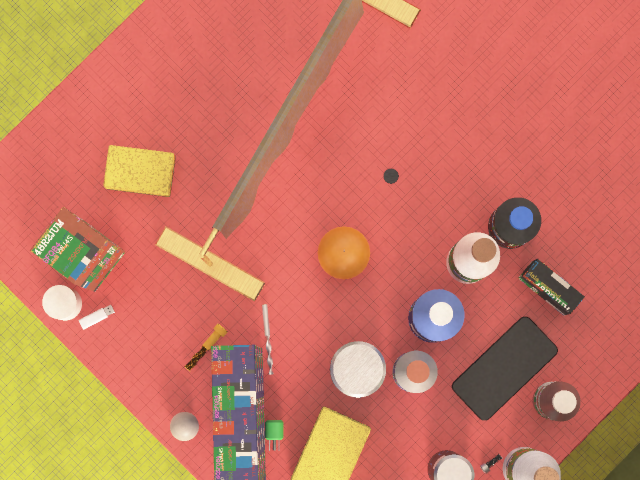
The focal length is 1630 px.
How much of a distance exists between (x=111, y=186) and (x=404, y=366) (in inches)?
18.83

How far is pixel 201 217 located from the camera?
2.282m

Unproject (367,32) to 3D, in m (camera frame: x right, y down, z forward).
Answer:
(0.067, -0.293, 2.303)

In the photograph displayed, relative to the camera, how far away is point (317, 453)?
2216 millimetres

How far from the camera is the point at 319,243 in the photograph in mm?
2240

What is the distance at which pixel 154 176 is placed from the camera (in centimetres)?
226.1

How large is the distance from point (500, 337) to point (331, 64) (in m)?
0.443

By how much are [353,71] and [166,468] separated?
1059mm

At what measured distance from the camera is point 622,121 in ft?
7.522

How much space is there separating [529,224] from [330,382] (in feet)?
1.176

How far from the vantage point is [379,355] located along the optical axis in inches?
84.90

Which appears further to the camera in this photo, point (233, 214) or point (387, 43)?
point (387, 43)

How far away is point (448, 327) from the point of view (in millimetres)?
2133

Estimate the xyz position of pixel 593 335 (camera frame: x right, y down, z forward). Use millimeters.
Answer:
(380, 133, 2268)

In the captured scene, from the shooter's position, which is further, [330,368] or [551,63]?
[551,63]

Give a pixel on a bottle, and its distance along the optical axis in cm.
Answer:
(436,316), 210.5 cm

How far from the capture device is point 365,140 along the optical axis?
7.515 ft
